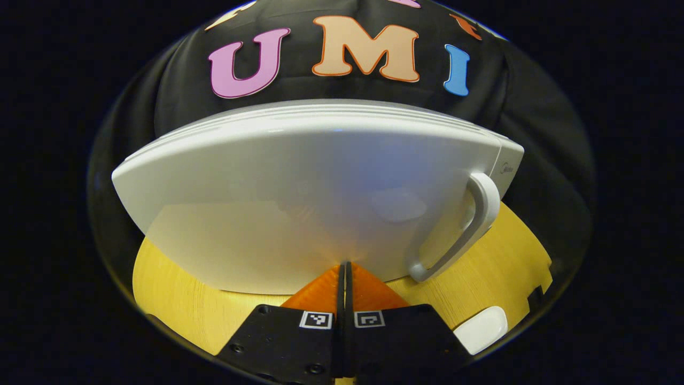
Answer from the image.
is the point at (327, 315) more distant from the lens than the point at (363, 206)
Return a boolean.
False
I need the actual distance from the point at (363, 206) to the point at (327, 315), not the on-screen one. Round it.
About 3 inches.
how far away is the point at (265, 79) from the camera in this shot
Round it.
Somewhere near 15 inches.
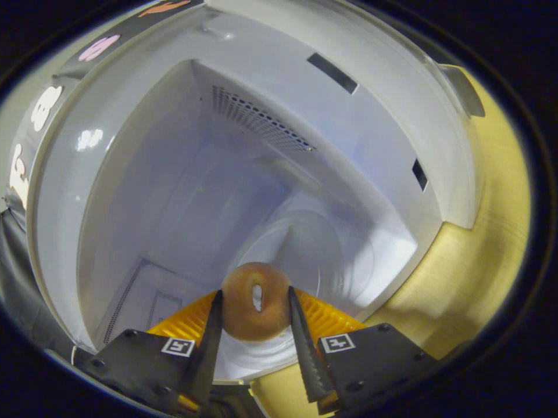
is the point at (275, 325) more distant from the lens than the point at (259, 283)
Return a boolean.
False
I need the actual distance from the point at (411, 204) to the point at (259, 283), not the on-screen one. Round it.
About 5 inches.
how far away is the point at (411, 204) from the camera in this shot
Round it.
Somewhere near 4 inches.
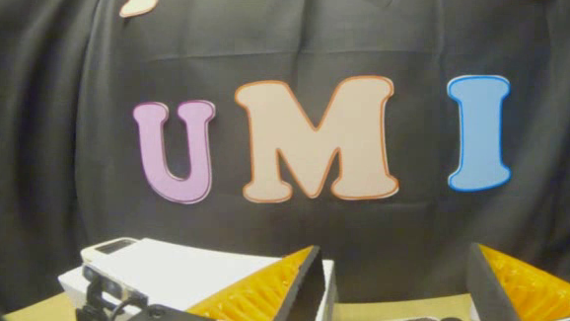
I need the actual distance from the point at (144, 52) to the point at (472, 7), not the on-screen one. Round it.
About 35 inches.
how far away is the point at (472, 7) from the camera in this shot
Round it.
Somewhere near 23 inches.
